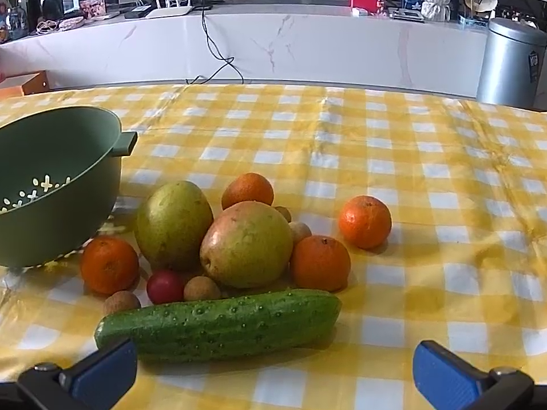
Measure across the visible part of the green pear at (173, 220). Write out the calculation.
True size ≈ 7.2 cm
Edge pixels: (158, 271), (185, 180)
Size in pixels = √((185 - 158)² + (271 - 180)²) = 95 px
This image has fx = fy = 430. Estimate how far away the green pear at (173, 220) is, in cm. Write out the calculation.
Distance from the camera = focal length · true size / size in pixels = 430 · 7.2 / 95 = 32.6 cm
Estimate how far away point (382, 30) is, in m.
1.58
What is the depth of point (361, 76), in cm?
171.8
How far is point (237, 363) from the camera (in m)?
0.28
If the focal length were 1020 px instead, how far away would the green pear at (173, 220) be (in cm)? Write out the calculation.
Distance from the camera = focal length · true size / size in pixels = 1020 · 7.2 / 95 = 77.3 cm
